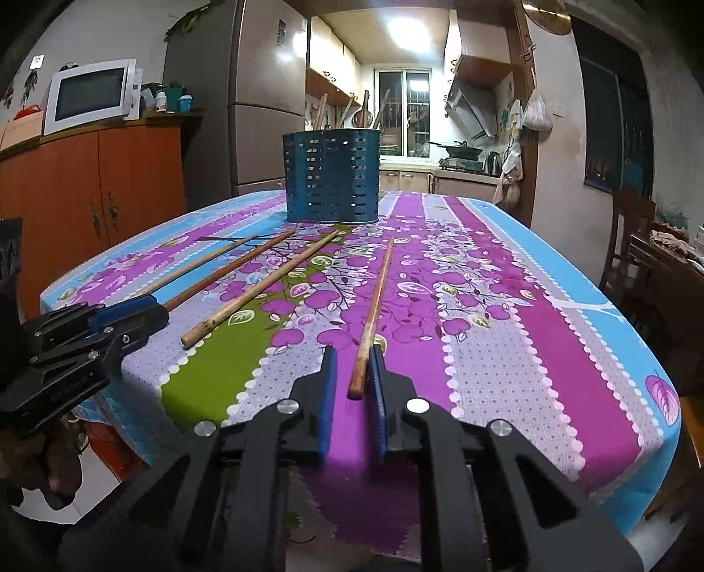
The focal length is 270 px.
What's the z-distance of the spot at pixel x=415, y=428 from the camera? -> Roughly 7.1 cm from the viewpoint.
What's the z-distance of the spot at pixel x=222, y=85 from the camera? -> Roughly 76.5 cm from the viewpoint.
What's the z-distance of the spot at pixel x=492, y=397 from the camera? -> Roughly 10.7 cm from the viewpoint.
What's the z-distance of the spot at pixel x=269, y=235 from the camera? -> Roughly 34.5 cm from the viewpoint.
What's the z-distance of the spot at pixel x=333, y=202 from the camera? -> Roughly 37.4 cm from the viewpoint.
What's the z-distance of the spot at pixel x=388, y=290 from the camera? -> Roughly 20.2 cm from the viewpoint.
